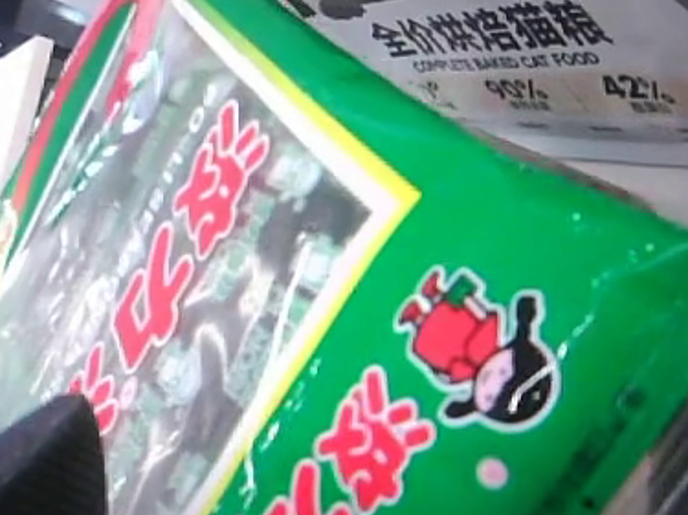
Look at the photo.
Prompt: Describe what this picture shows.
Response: A shiny green plastic package with red Chinese lettering, a clear window and a cartoon girl fills most of the view, with a package labelled as baked cat food behind it and a dark gripper tip at the lower left.

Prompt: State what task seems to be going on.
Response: The gripper seems to be reaching for or handling a green package, though the exact task isn't clear.

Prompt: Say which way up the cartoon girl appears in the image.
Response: She appears roughly upside down, with her head lower than her feet.

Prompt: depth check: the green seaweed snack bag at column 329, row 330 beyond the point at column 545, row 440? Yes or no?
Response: yes

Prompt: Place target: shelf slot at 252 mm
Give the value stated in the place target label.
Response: 252 mm

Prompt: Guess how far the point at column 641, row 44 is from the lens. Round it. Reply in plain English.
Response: The distance between the lens and the point at column 641, row 44 is 25 cm.

